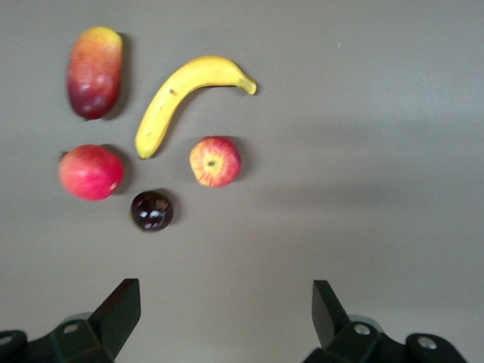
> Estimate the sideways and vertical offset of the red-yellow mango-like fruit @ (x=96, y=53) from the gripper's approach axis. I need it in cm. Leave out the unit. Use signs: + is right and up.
(-17.7, 20.9)
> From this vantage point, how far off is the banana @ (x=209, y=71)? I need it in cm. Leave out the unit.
38.1
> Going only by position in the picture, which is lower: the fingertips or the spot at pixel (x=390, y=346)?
The spot at pixel (x=390, y=346).
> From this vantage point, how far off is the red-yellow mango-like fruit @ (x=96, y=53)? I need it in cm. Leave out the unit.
36.6
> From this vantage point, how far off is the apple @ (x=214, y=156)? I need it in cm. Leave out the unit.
37.6
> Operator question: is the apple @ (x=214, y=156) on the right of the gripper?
Nope.
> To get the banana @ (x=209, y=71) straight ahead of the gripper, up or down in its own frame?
up
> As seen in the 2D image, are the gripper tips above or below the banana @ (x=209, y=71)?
Below.
